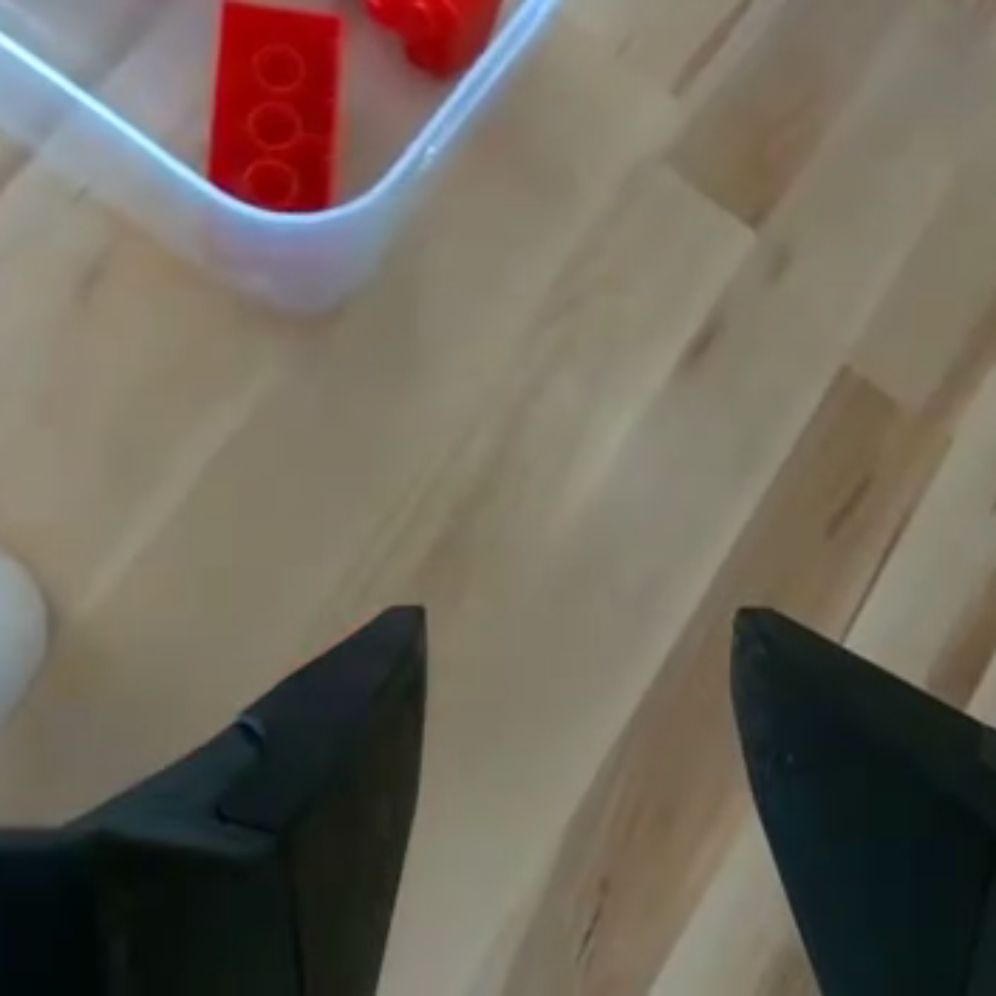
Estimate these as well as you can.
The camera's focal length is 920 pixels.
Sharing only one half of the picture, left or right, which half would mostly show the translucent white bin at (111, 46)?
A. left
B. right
A
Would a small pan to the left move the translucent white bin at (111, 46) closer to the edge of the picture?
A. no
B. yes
A
